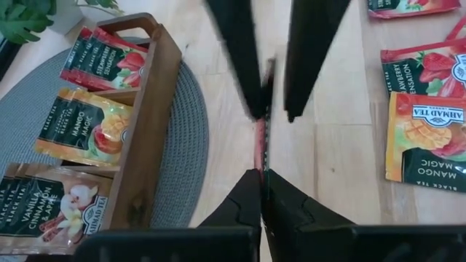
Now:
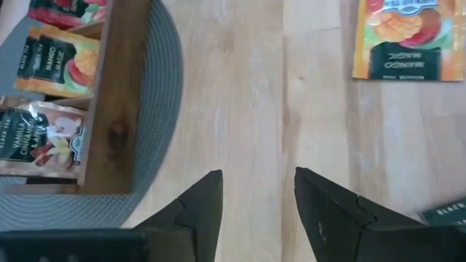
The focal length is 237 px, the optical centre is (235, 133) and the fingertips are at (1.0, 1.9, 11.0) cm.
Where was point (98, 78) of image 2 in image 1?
[126, 151]
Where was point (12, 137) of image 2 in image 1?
[23, 209]
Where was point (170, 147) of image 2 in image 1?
[190, 225]
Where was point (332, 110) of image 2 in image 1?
[366, 208]
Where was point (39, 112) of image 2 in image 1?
[57, 179]
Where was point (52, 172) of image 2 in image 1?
[58, 249]
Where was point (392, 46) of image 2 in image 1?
[424, 153]
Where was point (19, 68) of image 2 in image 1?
[42, 128]
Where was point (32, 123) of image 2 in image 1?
[47, 192]
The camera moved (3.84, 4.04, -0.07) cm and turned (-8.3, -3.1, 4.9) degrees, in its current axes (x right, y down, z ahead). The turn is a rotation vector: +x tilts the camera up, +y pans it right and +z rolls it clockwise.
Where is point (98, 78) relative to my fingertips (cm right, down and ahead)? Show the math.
In image 1: (126, 151)
Lens distortion: small
Without the rotation = (126, 151) rotated by (8.3, 3.1, -4.9) degrees = (142, 125)
Shift in y = 125 - 78 = 47 px
Pixels from centre = 125 - 133 = -8 px
Depth = (focal length × move down - pixels from centre × move ahead) / shift = (237 × 4.04 - (-8) × (-0.07)) / 47 = (957.48 - 0.56) / 47 = 956.92 / 47 = 20.4 cm
Right of the camera = (x - centre x) × depth / focal length = (98 - 235) × 20.4 / 237 = -11.8 cm
Down from the camera = (y - centre y) × depth / focal length = (78 - 133) × 20.4 / 237 = -4.7 cm
From the fingertips = (right, down, depth) - fingertips = (-11.8, -4.7, 20.4) - (1.0, 1.9, 11.0) = (-12.8, -6.6, 9.4) cm
Would closing now pinch that exact spot? no
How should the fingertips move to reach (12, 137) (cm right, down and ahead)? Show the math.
In image 1: (23, 209)
Lens distortion: small
Without the rotation = (23, 209) rotated by (8.3, 3.1, -4.9) degrees = (58, 186)
Shift in y = 186 - 137 = 49 px
Pixels from centre = 186 - 133 = 53 px
Depth = (focal length × move down - pixels from centre × move ahead) / shift = (237 × 4.04 - 53 × (-0.07)) / 49 = (957.48 - (-3.71)) / 49 = 961.19 / 49 = 19.6 cm
Right of the camera ≈ -18.7 cm
Down from the camera ≈ 0.3 cm
From the fingertips = (right, down, depth) - fingertips = (-18.7, 0.3, 19.6) - (1.0, 1.9, 11.0) = (-19.7, -1.6, 8.6) cm
Would closing now pinch that exact spot? no
